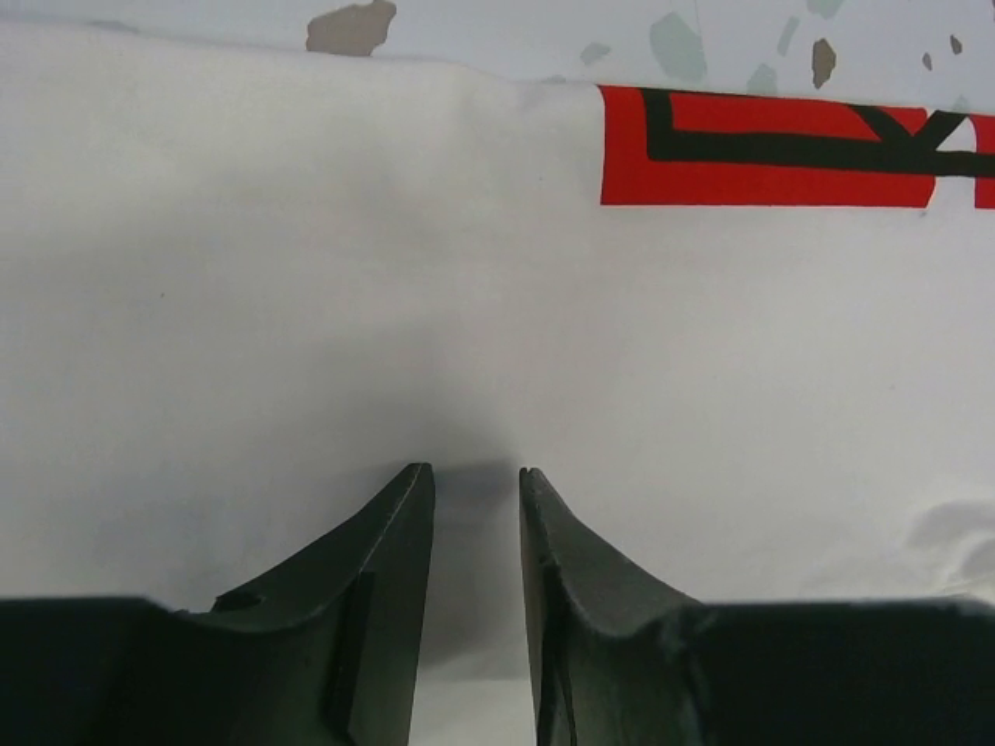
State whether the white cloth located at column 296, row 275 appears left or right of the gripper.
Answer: Left.
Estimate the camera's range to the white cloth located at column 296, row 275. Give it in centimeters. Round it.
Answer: Roughly 14cm.
